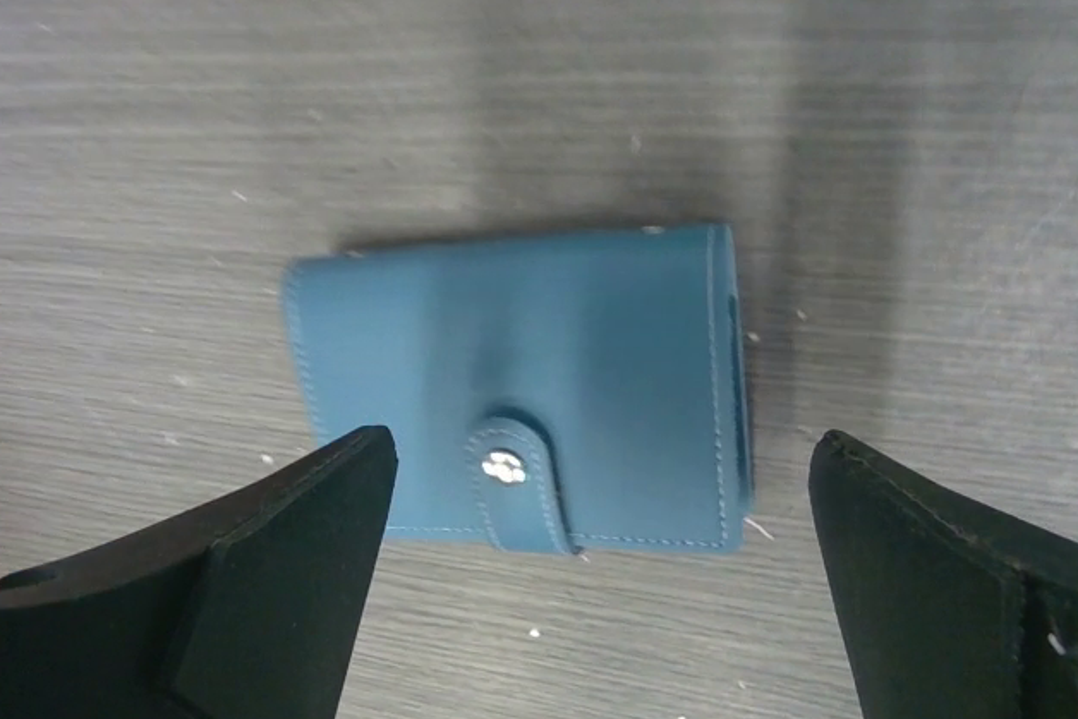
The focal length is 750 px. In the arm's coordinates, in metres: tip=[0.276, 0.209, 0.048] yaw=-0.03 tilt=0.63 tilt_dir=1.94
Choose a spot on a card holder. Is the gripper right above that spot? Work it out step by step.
Card holder: pixel (536, 354)
Where the gripper would land: (612, 421)
Offset right in the picture ≈ -0.017 m
Offset up in the picture ≈ 0.014 m
Picture right, in the arm's axes = (cos(yaw), sin(yaw)) = (cos(-0.03), sin(-0.03)) = (1.000, -0.030)
Picture up, in the arm's axes = (-sin(yaw), cos(yaw)) = (0.030, 1.000)
Move = offset right × picture right + offset up × picture up = -0.017 × (1.000, -0.030) + 0.014 × (0.030, 1.000) = (-0.017, 0.015) m
New position = tip + move = (0.276, 0.209) + (-0.017, 0.015) = (0.259, 0.224) m
Length of the move = √((-0.017)² + 0.015²) = 0.023 m
Lined up (within 0.02 m)? 0.023 ≥ 0.02, so no
